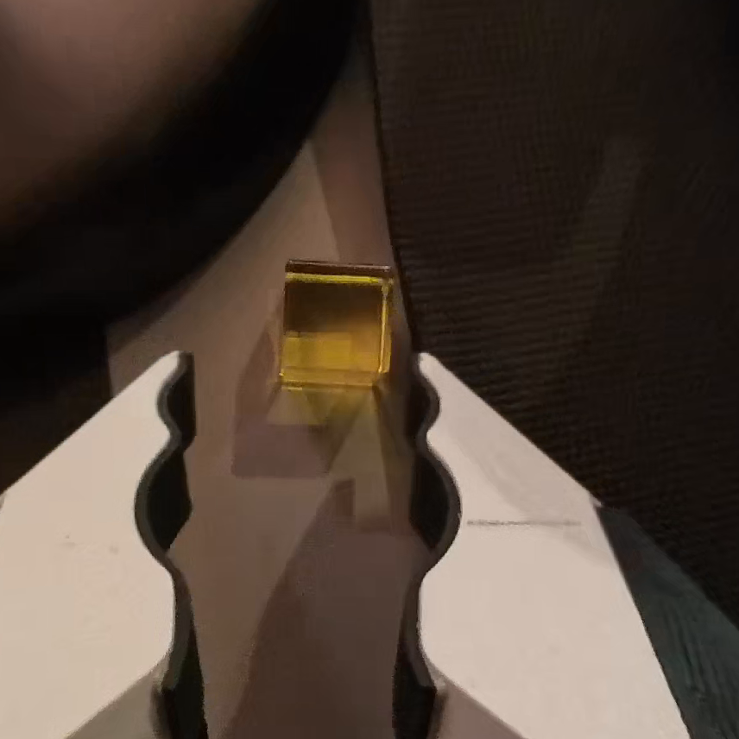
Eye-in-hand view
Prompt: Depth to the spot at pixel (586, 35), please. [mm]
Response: Close to 187 mm.

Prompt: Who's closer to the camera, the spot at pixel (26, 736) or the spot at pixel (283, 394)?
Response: The spot at pixel (26, 736).

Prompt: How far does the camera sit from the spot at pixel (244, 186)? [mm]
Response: It's about 171 mm away.

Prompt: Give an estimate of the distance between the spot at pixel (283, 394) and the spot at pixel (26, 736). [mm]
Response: About 120 mm.

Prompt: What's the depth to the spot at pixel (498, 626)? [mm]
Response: Estimated at 76 mm.

